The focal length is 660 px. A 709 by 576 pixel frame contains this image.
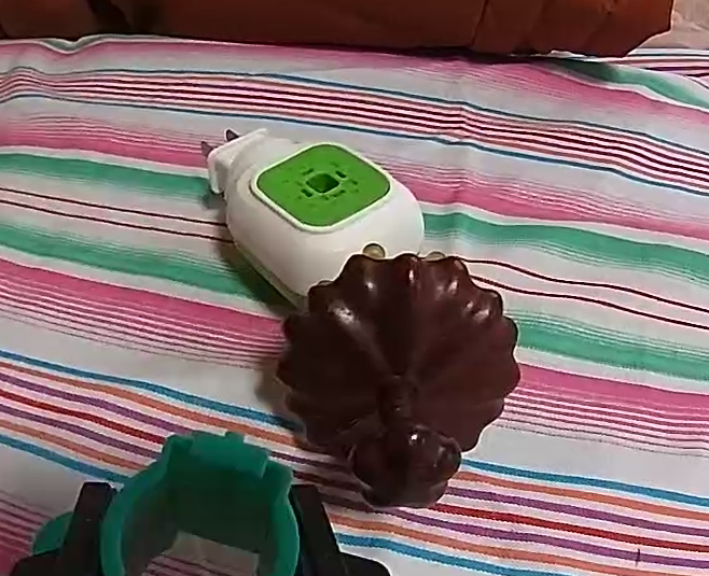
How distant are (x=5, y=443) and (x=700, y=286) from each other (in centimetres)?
24.8

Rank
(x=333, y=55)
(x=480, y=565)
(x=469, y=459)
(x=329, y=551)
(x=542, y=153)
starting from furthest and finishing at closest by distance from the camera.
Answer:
(x=333, y=55) > (x=542, y=153) > (x=469, y=459) > (x=480, y=565) > (x=329, y=551)

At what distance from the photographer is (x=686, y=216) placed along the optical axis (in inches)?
10.04

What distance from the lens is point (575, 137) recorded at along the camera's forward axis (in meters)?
0.285

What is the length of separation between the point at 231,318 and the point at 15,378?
0.073 m

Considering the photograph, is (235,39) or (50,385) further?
(235,39)

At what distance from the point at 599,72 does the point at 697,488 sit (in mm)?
223

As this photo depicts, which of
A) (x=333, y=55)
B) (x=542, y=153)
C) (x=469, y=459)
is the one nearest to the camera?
(x=469, y=459)

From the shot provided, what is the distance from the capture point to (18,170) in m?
0.261

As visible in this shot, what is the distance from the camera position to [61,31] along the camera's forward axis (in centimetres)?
36.6

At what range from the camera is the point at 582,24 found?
282 mm

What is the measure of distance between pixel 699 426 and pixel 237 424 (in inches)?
5.81

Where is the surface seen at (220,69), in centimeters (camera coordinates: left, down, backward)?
(6.3, -10.9, -31.2)

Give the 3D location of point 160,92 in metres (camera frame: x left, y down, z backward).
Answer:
(0.091, -0.096, -0.302)

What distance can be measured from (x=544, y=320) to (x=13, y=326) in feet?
0.593

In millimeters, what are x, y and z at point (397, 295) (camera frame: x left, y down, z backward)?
(-10, 2, -153)

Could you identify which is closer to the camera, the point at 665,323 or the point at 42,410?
the point at 42,410

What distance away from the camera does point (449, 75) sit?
12.21 inches

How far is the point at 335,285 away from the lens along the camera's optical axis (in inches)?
6.24

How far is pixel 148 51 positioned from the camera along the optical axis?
12.98 inches

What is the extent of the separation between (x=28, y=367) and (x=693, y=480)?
214 mm

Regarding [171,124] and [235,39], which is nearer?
[171,124]

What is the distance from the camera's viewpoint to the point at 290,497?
0.108 meters
